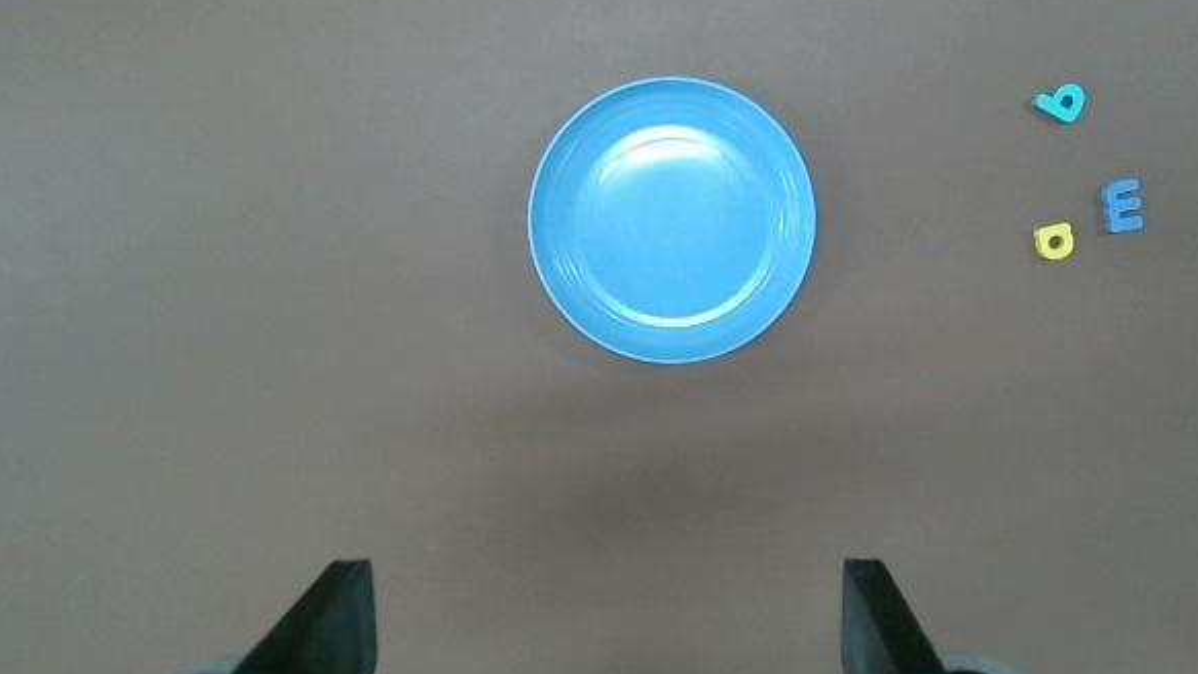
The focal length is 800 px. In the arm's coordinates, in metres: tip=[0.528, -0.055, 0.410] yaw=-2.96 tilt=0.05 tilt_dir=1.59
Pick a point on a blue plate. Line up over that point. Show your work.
Blue plate: at (675, 216)
Where the gripper would land: (650, 283)
Offset right in the picture ≈ 0.019 m
Offset up in the picture ≈ 0.047 m
Picture right, in the arm's axes = (cos(yaw), sin(yaw)) = (cos(-2.96), sin(-2.96)) = (-0.984, -0.181)
Picture up, in the arm's axes = (-sin(yaw), cos(yaw)) = (0.181, -0.984)
Move = offset right · picture right + offset up · picture up = 0.019 · (-0.984, -0.181) + 0.047 · (0.181, -0.984) = (-0.010, -0.050) m
New position = tip + move = (0.528, -0.055) + (-0.010, -0.050) = (0.518, -0.105) m
Distance to move = √((-0.010)² + (-0.050)²) = 0.051 m
Already lined up (within 0.02 m)? 0.051 ≥ 0.02, so no
